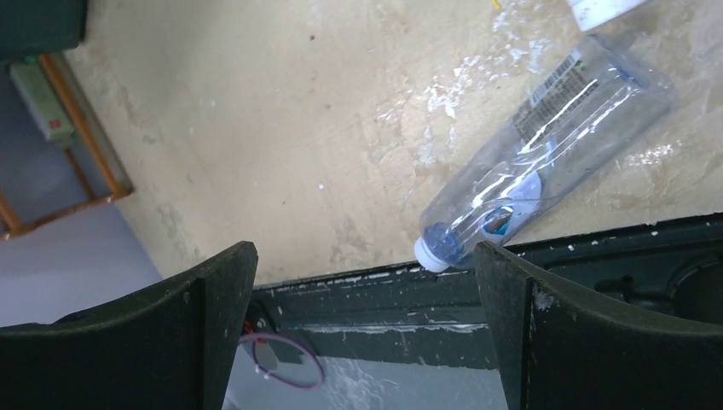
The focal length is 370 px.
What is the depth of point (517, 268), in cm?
11.0
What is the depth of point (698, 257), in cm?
20.2
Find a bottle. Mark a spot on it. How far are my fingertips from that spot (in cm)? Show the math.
Where the fingertips would meet: pixel (364, 249), depth ≈ 15.0 cm
Bottle: pixel (604, 97), depth ≈ 16.0 cm
Ahead = object depth − fingertip depth = 16.0 − 15.0 = 1.0 cm
Right of the fingertips ≈ 10.5 cm
Down from the fingertips ≈ -6.5 cm
Straight-line distance = √(ahead² + right² + down²) = √(1.0² + 10.5² + (-6.5)²) = 12.4 cm
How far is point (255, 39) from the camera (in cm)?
33.5
